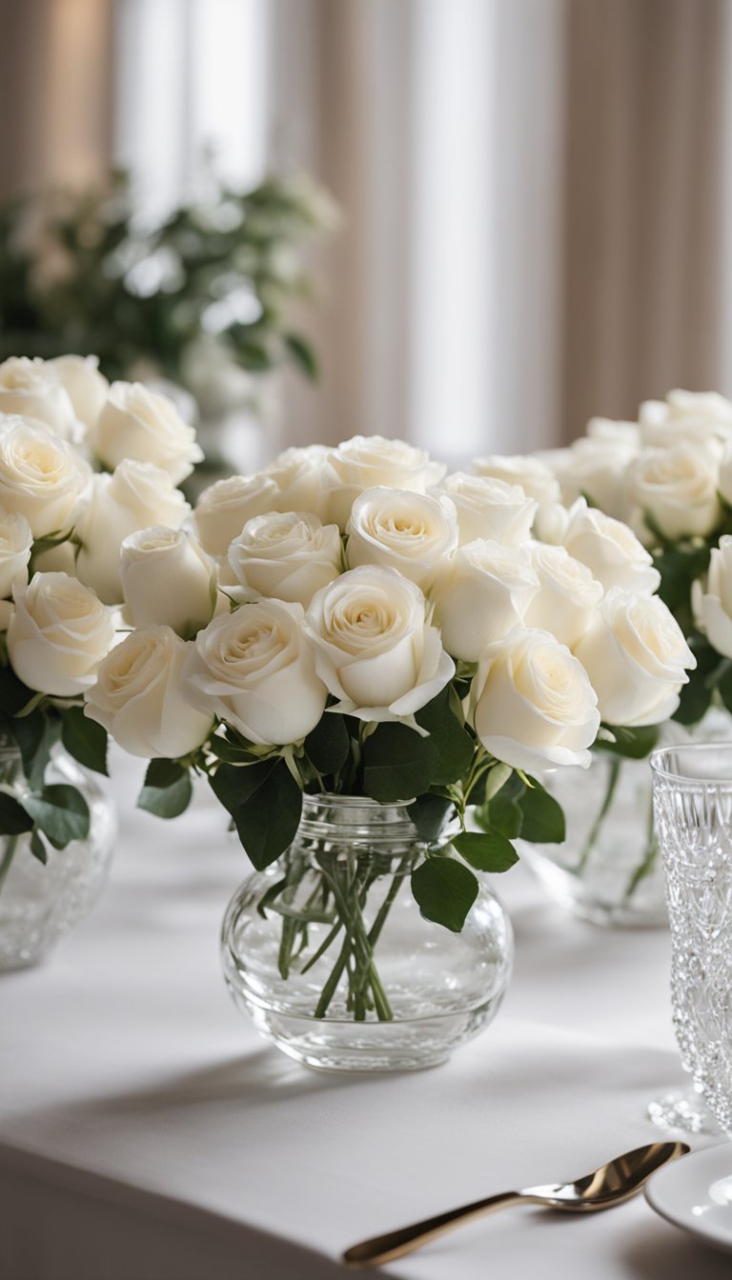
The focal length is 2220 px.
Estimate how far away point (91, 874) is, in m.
1.189
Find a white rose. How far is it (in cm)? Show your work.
Position in the image: (377, 646)
Endpoints: (341, 575), (413, 725)
Size in the image = sqrt((413 - 341)^2 + (725 - 575)^2) = 166 px
Physical size: about 7.0 cm
Distance from the camera = focal length * physical size / size in the image = 2220 * 7.0 / 166 = 93.6 cm
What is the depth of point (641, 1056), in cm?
107.2
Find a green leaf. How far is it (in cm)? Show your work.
Position in the image: (270, 817)
Endpoints: (254, 866), (283, 761)
Size in the image = sqrt((283 - 254)^2 + (866 - 761)^2) = 109 px
Physical size: about 4.8 cm
Distance from the camera = focal length * physical size / size in the image = 2220 * 4.8 / 109 = 97.8 cm
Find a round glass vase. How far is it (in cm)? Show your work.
Position in the image: (360, 946)
Endpoints: (258, 871), (476, 1033)
Size in the image = sqrt((476 - 258)^2 + (1033 - 871)^2) = 272 px
Physical size: about 12.5 cm
Distance from the camera = focal length * physical size / size in the image = 2220 * 12.5 / 272 = 102.0 cm
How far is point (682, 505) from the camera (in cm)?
117.9
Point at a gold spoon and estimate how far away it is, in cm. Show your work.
Position in the image: (552, 1195)
Endpoints: (344, 1257), (687, 1152)
Size in the image = sqrt((687 - 344)^2 + (1257 - 1152)^2) = 359 px
Physical size: about 14.7 cm
Distance from the camera = focal length * physical size / size in the image = 2220 * 14.7 / 359 = 90.9 cm
